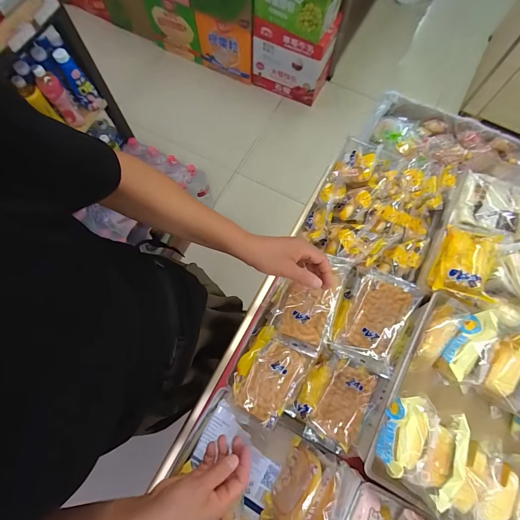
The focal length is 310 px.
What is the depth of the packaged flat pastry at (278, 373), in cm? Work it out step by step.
Endpoints: (287, 339), (247, 415)
Actual size ≈ 14.8 cm
Size in the image = √((287 - 247)² + (415 - 339)²) = 86 px
Distance = focal length · actual size / size in the image = 310 · 14.8 / 86 = 53.3 cm
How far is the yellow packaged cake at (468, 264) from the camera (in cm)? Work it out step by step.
Endpoints: (427, 284), (493, 299)
Actual size ≈ 11.5 cm
Size in the image = √((493 - 427)² + (299 - 284)²) = 68 px
Distance = focal length · actual size / size in the image = 310 · 11.5 / 68 = 52.4 cm
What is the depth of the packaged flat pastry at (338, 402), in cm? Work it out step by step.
Endpoints: (348, 360), (318, 440)
Actual size ≈ 14.9 cm
Size in the image = √((348 - 318)² + (440 - 360)²) = 85 px
Distance = focal length · actual size / size in the image = 310 · 14.9 / 85 = 54.3 cm
